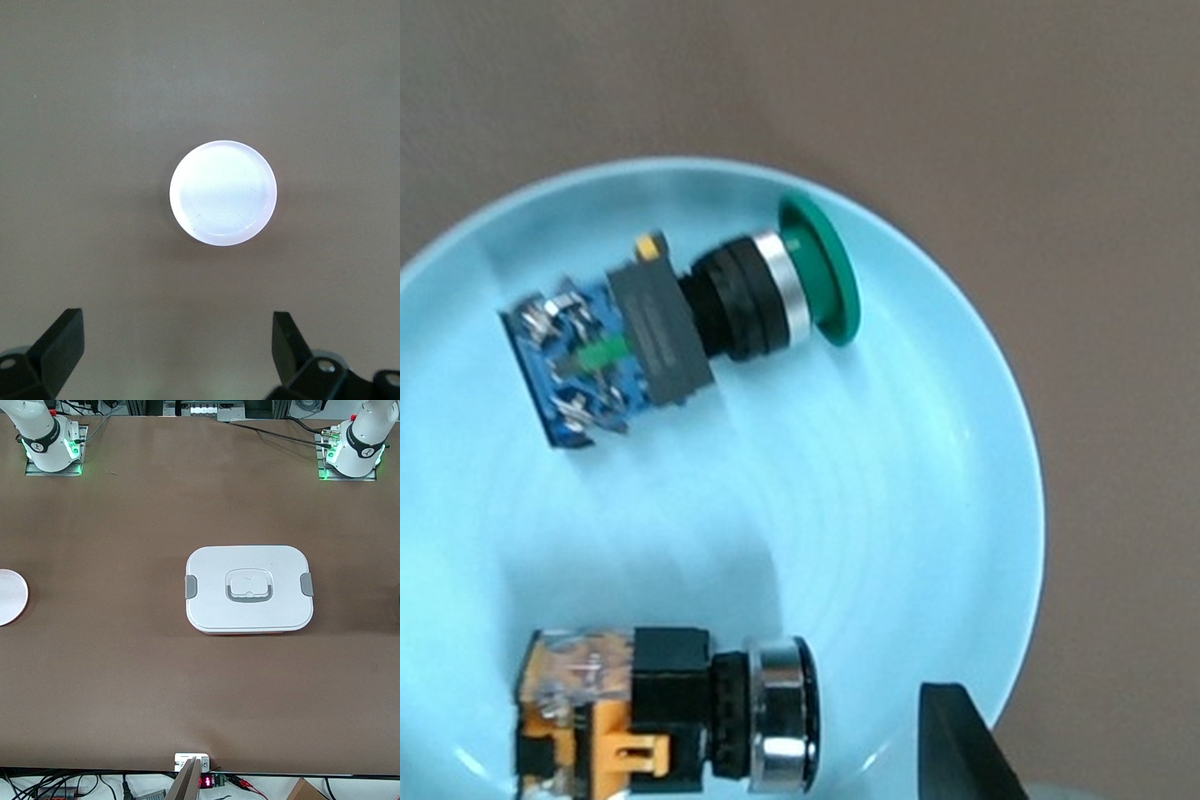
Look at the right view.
Estimate how far from the lens the light-blue plate at x=940, y=496 is. Use cm. Answer in a sentence.
It's roughly 24.0cm from the lens.
Is the orange switch at x=659, y=721 still farther away than 1.5cm along the line the tool tip is pointing? Write 1 for yes and 0 for no.
1
How far is the orange switch at x=659, y=721 displaced sideways from the gripper fingers (cm)? Tell me briefly.
Estimate: 0.2cm to the left.
